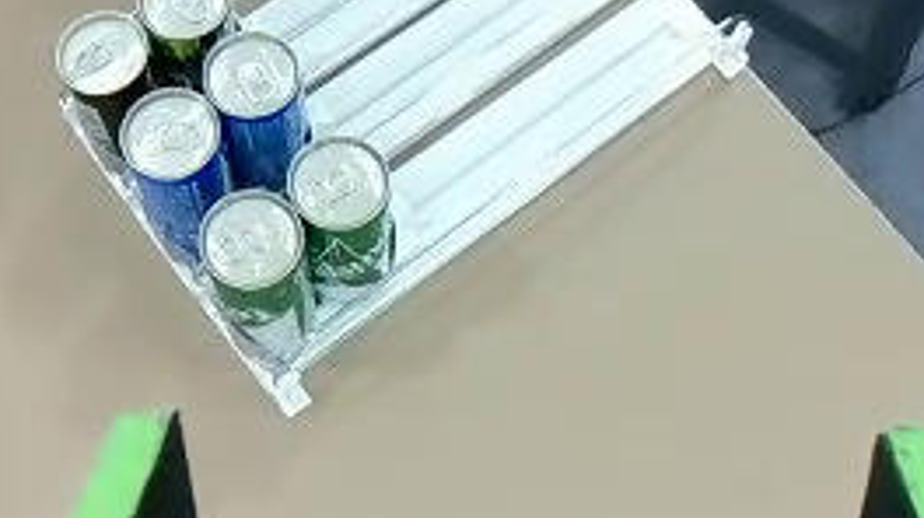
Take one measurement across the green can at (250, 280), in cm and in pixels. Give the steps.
Physical size ≈ 4.5 cm
Endpoints: (214, 287), (304, 271)
Apparent size = √((304 - 214)² + (287 - 271)²) = 91 px
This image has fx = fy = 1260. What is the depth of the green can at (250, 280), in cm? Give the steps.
Distance from the camera = focal length × physical size / apparent size = 1260 × 4.5 / 91 = 62.3 cm
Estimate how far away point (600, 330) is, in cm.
74.7
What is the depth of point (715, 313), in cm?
75.7
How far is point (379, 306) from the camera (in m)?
0.73
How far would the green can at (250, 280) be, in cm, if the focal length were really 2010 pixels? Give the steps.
Distance from the camera = focal length × physical size / apparent size = 2010 × 4.5 / 91 = 99.4 cm
